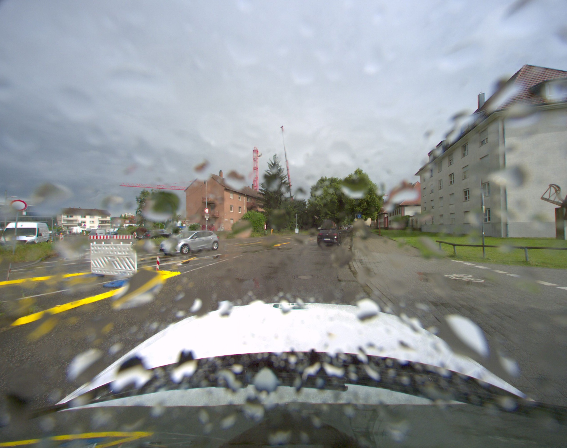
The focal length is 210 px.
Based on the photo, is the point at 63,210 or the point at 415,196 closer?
the point at 63,210

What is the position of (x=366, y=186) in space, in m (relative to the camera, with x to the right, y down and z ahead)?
(12.40, -5.52, 33.09)

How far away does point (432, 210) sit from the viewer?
36577 mm

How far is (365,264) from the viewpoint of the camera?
8797 mm

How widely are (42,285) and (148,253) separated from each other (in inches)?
103

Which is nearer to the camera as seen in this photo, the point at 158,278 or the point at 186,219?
the point at 158,278

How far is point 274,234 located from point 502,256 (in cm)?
3090

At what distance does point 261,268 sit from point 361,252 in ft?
24.0

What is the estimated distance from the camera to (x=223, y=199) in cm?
4180

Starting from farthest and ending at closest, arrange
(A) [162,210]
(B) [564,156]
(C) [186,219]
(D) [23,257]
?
(A) [162,210]
(C) [186,219]
(B) [564,156]
(D) [23,257]

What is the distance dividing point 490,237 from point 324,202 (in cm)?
4057

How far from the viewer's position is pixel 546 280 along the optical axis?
18.5 feet

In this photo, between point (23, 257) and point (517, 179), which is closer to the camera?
point (23, 257)

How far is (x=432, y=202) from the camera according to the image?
3696 cm

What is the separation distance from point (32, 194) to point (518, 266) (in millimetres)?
22259

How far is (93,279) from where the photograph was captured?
666cm

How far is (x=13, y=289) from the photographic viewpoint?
5492 millimetres

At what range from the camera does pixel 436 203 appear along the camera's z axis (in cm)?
3471

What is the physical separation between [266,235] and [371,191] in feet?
58.9

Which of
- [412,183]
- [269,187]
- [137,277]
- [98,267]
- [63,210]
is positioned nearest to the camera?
[137,277]

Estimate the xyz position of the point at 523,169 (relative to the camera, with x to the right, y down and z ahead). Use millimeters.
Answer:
(21340, -4739, 19190)

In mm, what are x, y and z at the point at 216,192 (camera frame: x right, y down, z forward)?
(-14053, -5973, 42226)

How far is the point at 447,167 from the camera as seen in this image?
101ft
